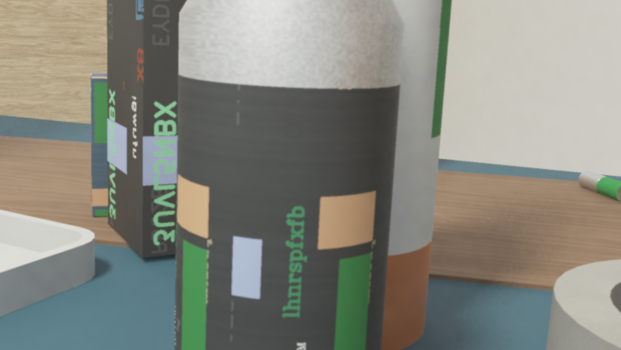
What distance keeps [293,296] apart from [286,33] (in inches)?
2.87

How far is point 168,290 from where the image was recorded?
0.348 metres

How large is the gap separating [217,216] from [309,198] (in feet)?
0.090

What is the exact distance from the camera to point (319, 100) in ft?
0.661

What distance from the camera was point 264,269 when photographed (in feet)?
0.690

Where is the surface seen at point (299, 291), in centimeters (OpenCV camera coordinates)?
(-0.3, 3.3, 21.2)

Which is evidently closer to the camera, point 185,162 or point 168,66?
point 185,162

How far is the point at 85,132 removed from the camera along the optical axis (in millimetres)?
780

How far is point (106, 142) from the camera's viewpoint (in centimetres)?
44.6

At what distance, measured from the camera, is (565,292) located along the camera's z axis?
230mm

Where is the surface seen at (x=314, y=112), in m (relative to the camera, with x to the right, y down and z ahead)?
(0.001, -0.017, 0.202)

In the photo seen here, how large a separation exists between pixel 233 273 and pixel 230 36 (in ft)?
0.217

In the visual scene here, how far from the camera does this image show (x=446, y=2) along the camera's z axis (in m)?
0.280

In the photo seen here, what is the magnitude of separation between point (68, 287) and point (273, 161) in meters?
0.180

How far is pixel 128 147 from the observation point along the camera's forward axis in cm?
39.2

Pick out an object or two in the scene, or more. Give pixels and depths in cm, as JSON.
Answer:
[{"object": "battery", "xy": [606, 186], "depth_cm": 57.6}]

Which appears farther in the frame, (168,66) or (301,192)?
(168,66)
